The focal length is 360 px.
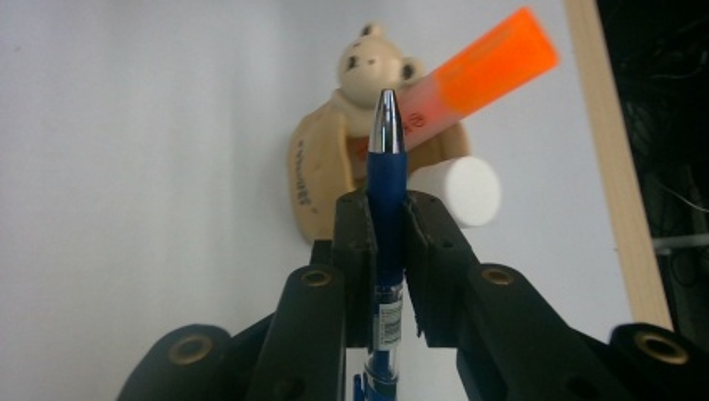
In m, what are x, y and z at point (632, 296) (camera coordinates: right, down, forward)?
(0.266, 0.092, 0.343)

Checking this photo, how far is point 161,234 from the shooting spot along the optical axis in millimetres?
178

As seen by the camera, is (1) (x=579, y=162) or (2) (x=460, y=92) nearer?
(2) (x=460, y=92)

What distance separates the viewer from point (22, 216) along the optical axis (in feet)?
0.514

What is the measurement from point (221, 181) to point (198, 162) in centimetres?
1.5

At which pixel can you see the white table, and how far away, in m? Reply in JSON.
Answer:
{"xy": [126, 167], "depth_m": 0.178}

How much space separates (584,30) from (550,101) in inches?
6.42

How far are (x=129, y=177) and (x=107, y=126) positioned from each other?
0.028 metres

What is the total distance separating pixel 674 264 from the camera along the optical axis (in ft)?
4.754

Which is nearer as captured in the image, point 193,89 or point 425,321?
point 425,321

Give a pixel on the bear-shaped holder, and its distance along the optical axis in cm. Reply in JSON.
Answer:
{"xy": [323, 179], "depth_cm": 15.6}

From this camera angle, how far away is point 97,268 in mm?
164

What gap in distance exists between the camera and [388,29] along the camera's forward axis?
0.269 m

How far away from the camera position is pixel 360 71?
128 mm

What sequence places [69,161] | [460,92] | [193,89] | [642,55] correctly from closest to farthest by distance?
1. [460,92]
2. [69,161]
3. [193,89]
4. [642,55]

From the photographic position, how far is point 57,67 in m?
0.175

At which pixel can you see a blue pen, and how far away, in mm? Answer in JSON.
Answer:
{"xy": [385, 179], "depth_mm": 94}

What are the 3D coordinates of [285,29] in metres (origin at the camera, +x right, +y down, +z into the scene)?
(-0.044, -0.110, 0.234)

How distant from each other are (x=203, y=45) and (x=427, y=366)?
232 millimetres

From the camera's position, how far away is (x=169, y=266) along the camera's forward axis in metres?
0.176
